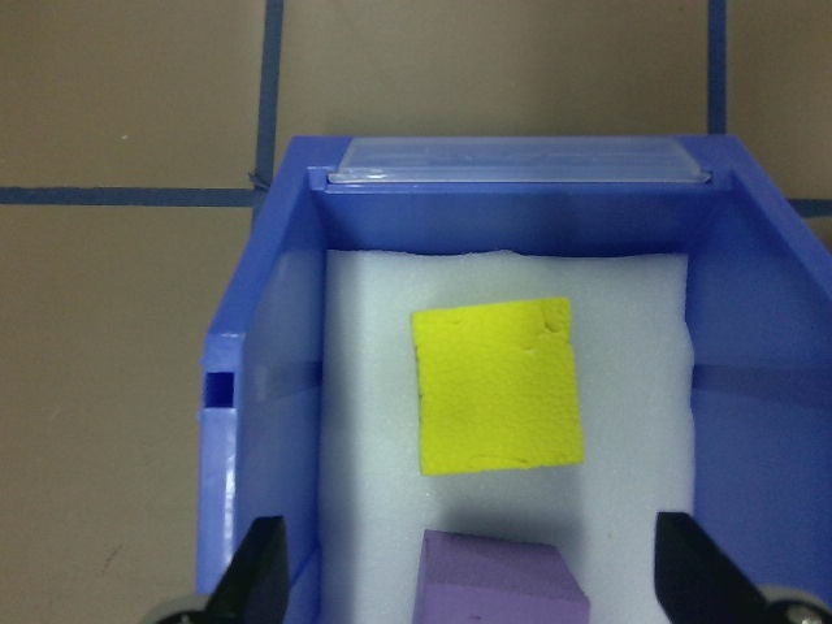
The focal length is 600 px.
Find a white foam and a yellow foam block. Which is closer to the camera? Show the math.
White foam: at (593, 507), depth ≈ 26.6 cm
Yellow foam block: at (498, 386), depth ≈ 21.2 cm
Depths: 21.2 < 26.6
Answer: yellow foam block
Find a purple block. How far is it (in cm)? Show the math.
Position in the image: (475, 579)
Edge pixels: (419, 577), (572, 577)
Size in pixels = 572 − 419 = 153 px
True size ≈ 6.1 cm
Depth = focal length × true size ÷ size in pixels = 600 × 6.1 ÷ 153 = 23.9 cm
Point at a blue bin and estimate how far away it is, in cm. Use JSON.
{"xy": [692, 195], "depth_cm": 24.5}
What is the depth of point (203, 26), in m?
0.323
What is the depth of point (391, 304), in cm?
27.4
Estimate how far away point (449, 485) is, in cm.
26.7
